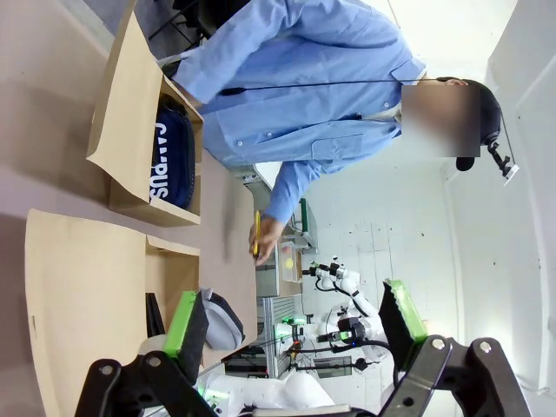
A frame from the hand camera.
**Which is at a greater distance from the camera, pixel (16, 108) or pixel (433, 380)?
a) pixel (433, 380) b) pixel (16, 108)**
b

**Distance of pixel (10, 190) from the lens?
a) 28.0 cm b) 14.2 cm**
a

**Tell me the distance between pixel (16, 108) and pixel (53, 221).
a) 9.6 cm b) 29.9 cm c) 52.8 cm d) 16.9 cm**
d

